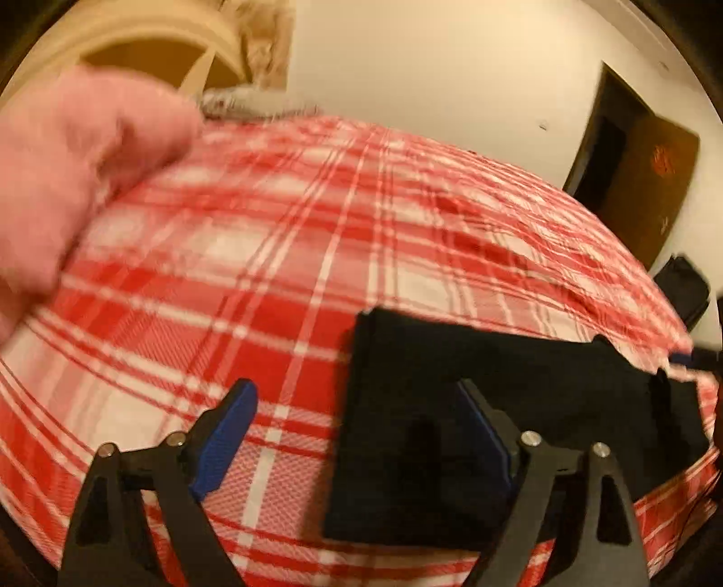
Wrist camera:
**Is the black pants at (410, 406) less than 10 centimetres from the camera?**
No

**What's the length of the vector from the red-and-white plaid bedspread at (271, 253) to point (218, 323), in cm? Roughly is fine. Digits only.**
8

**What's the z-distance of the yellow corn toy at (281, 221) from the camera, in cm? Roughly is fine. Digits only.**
Can't see any yellow corn toy

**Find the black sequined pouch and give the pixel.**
Black sequined pouch not visible

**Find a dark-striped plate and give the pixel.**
Can't see any dark-striped plate

